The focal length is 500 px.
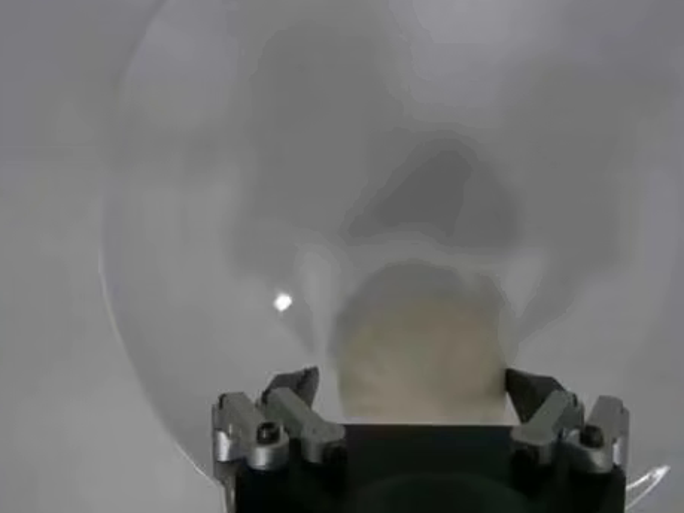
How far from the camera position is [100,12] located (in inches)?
9.41

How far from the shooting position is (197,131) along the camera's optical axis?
231 millimetres

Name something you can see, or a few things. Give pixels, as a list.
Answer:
- baozi (422, 345)

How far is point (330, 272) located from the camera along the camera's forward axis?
0.243 m

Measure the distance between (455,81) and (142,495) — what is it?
10.16 inches

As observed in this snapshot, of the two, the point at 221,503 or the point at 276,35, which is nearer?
the point at 276,35

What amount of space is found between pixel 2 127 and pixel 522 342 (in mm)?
269

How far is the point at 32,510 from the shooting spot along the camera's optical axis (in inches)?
10.23

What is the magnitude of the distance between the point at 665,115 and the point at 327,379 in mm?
212

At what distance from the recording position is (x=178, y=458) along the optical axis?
0.839 ft

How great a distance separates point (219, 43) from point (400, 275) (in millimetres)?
133

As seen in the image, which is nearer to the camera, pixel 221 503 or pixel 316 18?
pixel 316 18

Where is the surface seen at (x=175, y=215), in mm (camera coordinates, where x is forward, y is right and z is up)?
(235, -76, 19)

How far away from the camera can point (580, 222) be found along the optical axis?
0.237 meters

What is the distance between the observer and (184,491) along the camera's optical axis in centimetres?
25.7

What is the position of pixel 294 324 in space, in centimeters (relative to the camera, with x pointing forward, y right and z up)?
(24.5, -2.3, -3.3)

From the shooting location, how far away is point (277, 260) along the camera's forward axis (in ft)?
0.794
